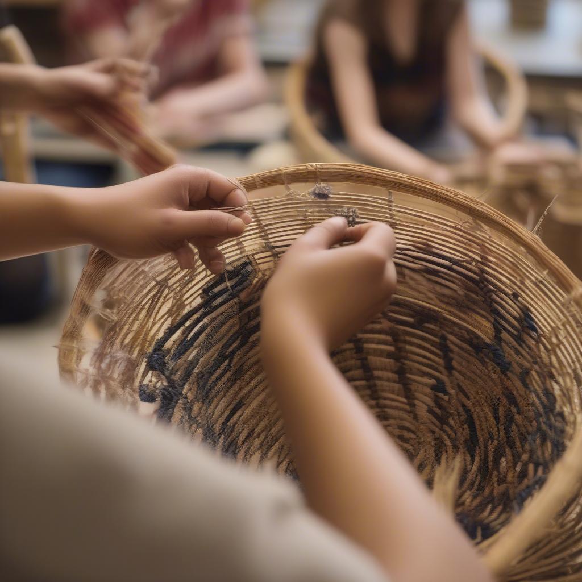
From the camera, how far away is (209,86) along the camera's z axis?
56.7 inches

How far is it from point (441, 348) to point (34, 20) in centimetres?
196

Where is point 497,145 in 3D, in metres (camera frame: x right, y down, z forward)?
(0.40, -0.28, 1.26)

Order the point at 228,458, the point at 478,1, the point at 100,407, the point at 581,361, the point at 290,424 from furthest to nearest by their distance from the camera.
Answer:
the point at 478,1 > the point at 228,458 > the point at 581,361 > the point at 290,424 > the point at 100,407

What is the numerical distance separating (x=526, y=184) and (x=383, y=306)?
1.86ft

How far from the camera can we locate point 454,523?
1.06 ft

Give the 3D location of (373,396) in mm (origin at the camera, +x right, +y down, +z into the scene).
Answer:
(85, 108, 668)

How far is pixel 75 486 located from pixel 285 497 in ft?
0.23

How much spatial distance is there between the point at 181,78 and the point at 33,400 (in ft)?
4.61

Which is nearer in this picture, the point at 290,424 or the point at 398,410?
the point at 290,424

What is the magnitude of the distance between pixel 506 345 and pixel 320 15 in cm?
104

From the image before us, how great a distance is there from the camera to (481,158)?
1.29 m

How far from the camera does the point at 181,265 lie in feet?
1.67

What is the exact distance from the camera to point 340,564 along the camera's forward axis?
216mm

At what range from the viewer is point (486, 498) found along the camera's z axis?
550mm

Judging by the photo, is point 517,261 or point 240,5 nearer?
point 517,261

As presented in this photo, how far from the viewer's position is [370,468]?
1.01 feet

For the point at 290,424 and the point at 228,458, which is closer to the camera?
the point at 290,424

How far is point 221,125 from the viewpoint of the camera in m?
1.45

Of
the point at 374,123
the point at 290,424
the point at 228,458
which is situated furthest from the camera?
the point at 374,123

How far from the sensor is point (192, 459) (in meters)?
0.22

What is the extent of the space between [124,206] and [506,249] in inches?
12.1

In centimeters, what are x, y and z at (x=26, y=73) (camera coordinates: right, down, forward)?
(-28, -23, 70)
